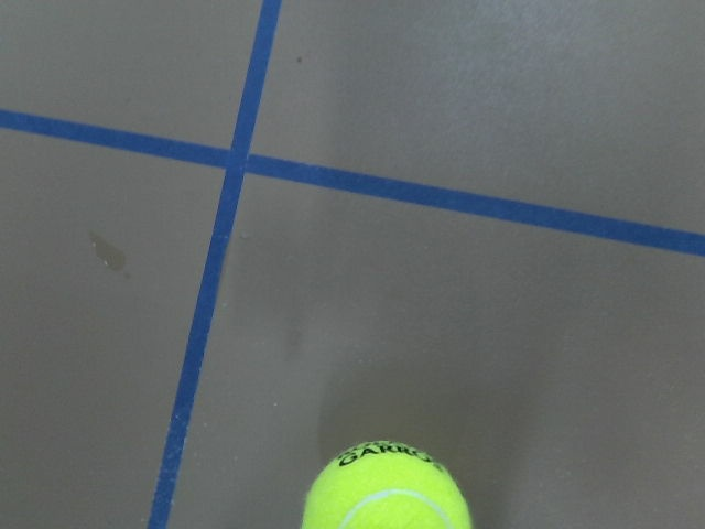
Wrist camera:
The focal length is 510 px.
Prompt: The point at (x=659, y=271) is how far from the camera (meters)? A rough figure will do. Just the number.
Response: 0.24

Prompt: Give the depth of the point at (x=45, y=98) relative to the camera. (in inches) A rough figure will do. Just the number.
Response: 11

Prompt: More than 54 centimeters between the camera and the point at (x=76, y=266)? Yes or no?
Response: No.

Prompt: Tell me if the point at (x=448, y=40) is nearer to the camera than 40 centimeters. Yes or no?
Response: Yes.

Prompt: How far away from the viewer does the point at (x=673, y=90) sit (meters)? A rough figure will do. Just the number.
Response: 0.24

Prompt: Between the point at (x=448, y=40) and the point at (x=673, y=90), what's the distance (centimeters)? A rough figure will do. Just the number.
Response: 11

